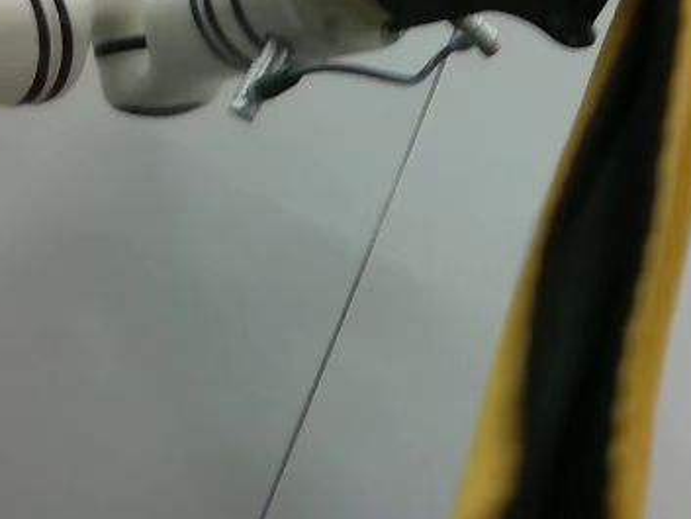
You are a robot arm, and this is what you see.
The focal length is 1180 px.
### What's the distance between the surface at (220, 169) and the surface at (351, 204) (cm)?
Roughly 7.9 centimetres in a straight line.

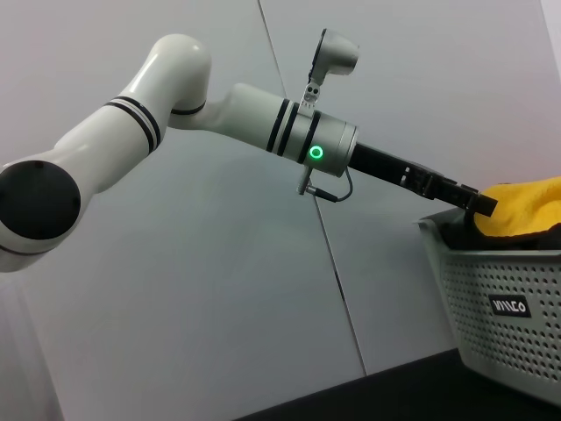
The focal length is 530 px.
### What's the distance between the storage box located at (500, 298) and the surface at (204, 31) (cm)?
Roughly 46.8 centimetres in a straight line.

